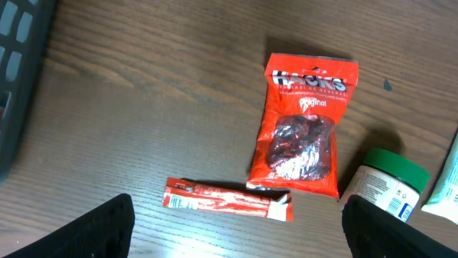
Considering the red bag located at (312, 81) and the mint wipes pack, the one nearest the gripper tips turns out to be the red bag.
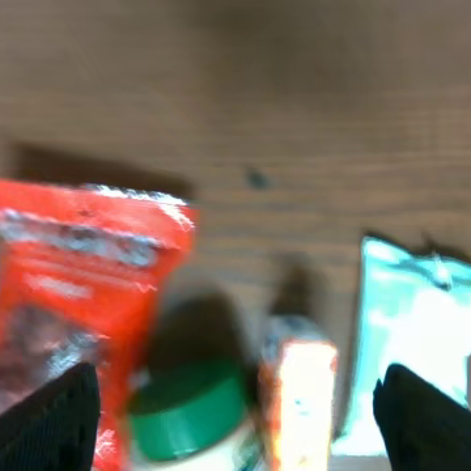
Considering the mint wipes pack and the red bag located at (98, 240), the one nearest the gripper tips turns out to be the red bag.
